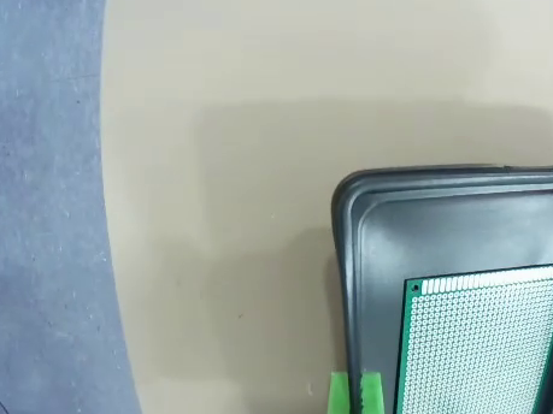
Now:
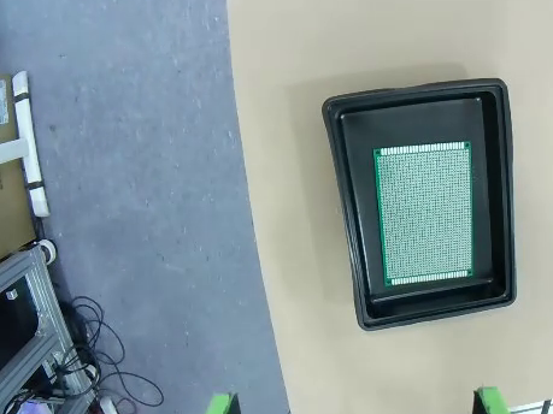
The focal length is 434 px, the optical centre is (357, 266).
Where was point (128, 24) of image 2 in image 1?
[29, 38]
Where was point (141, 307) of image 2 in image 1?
[28, 379]
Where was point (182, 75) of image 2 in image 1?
[81, 105]
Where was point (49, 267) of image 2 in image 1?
out of view
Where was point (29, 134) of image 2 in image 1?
out of view
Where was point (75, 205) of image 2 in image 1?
out of view
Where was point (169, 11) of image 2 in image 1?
[75, 26]
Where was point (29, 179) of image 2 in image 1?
out of view
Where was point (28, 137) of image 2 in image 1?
out of view
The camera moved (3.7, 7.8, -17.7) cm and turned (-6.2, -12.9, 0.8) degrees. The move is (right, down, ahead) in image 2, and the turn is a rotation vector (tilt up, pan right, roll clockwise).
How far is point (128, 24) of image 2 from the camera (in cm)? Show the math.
Match in image 1: (29, 38)
Lens distortion: too large to triangulate
Depth by eye ≈ 98.8 cm
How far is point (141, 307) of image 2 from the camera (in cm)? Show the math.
Match in image 1: (28, 379)
Lens distortion: too large to triangulate
Depth by eye ≈ 133.2 cm
